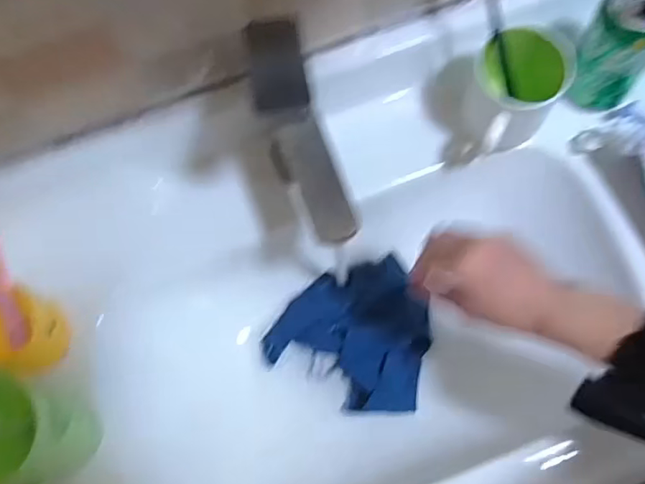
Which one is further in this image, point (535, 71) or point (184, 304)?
point (184, 304)

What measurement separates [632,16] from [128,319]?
0.534 metres

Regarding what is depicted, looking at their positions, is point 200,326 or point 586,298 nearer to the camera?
point 586,298

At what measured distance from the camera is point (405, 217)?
64.2 cm

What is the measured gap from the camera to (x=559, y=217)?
57.5 centimetres

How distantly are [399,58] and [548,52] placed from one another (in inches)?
5.67

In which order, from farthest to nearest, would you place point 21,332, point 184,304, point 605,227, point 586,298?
point 184,304, point 605,227, point 21,332, point 586,298

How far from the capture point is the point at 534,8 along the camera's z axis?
0.556 meters

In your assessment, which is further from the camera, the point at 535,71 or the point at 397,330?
the point at 397,330

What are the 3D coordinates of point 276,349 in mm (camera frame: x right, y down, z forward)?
(-49, 122, 622)

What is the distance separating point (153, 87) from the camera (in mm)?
528

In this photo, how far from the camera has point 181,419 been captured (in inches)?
22.59

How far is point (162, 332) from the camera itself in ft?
1.913

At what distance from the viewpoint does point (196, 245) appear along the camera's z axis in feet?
1.926

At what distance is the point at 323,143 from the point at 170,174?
172mm

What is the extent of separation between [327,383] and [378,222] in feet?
0.625

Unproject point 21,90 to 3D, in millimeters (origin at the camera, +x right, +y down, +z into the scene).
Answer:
(-236, -116, 482)

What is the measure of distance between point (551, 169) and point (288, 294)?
0.309m

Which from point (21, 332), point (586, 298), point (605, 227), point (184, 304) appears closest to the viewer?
point (586, 298)

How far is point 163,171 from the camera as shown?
0.567 meters

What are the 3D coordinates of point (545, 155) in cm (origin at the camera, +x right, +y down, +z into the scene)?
(23.2, -8.7, 57.7)

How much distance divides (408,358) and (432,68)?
29.7 centimetres

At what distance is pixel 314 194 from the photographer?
1.601 feet
